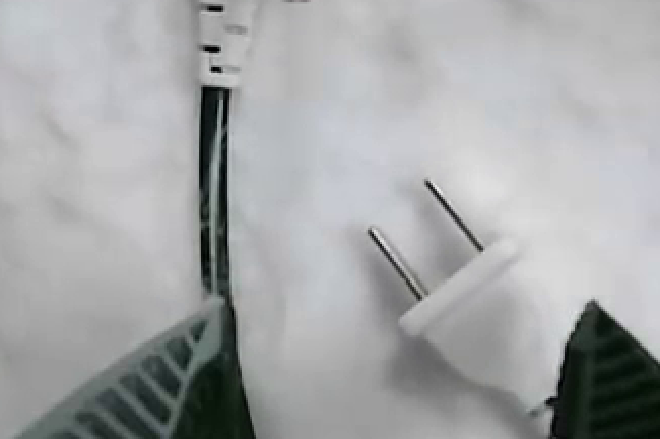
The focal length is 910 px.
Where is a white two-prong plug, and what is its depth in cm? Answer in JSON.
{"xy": [496, 322], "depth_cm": 14.9}
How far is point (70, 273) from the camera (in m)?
0.173
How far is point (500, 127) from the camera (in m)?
0.152
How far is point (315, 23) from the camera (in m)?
0.164
